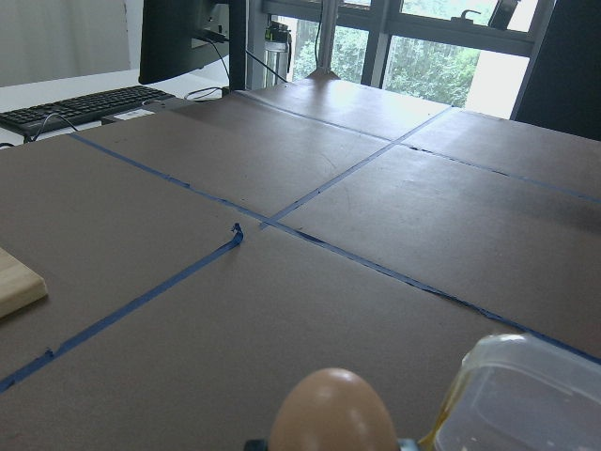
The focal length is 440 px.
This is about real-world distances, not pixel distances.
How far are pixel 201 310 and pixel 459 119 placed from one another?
0.859m

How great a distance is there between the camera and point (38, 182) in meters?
0.550

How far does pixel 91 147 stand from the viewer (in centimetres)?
66.6

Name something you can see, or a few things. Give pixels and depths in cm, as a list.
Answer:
- egg (331, 413): 14.6 cm
- lid (512, 396): 26.8 cm

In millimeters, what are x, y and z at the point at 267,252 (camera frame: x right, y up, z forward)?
(-36, -26, 466)

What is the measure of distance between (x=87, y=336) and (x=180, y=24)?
2.588ft

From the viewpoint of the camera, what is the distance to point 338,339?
1.195 feet

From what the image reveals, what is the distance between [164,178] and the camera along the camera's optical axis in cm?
59.5

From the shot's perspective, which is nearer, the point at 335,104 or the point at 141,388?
the point at 141,388

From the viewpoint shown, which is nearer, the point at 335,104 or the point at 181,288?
the point at 181,288

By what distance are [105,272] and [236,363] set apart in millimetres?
166

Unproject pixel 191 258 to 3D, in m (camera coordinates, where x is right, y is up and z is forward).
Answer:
(-0.111, -0.031, 0.442)

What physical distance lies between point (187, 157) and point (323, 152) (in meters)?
0.226

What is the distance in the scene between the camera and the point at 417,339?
0.374m

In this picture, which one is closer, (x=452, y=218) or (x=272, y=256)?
(x=272, y=256)

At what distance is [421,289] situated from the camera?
1.428 feet

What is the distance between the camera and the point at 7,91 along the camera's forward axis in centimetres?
116.7

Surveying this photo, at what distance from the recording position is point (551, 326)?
407mm
